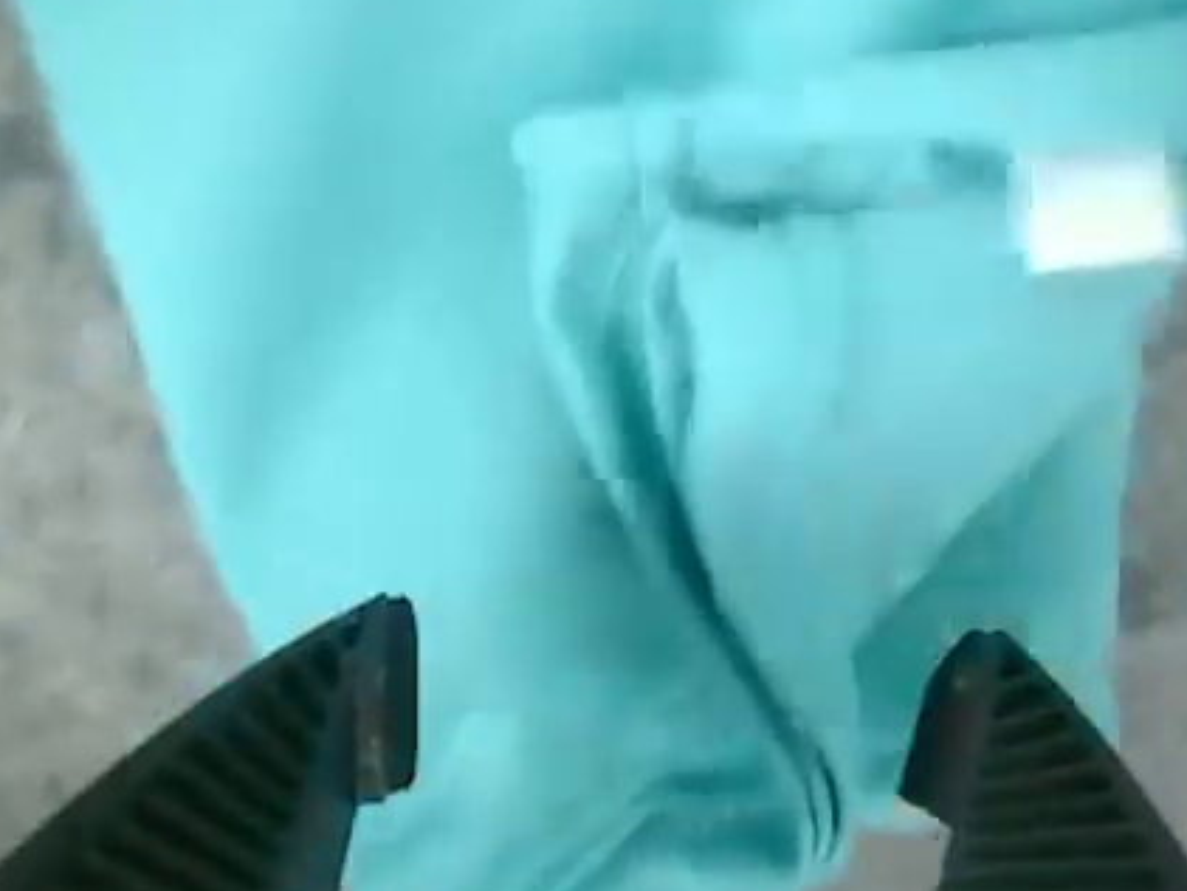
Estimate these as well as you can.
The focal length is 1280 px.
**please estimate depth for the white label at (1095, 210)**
Around 152 mm.

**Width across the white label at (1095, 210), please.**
Approximately 14 mm.

